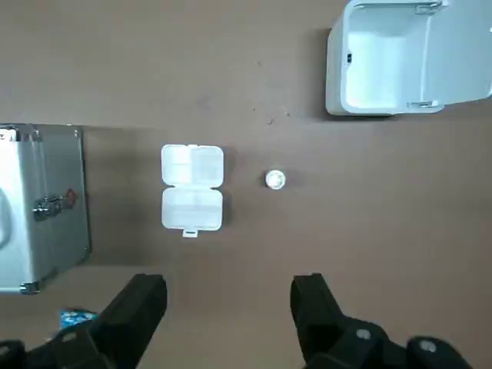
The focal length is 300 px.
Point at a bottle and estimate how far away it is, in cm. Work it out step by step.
Pixel: (275, 179)
Endpoints: (265, 179), (285, 179)
Size in pixels = 285 - 265 = 20 px
Real size: about 3.4 cm
Depth = focal length * real size / size in pixels = 300 * 3.4 / 20 = 51.0 cm
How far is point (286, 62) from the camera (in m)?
0.512
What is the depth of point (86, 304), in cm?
60.5
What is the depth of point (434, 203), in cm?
54.9
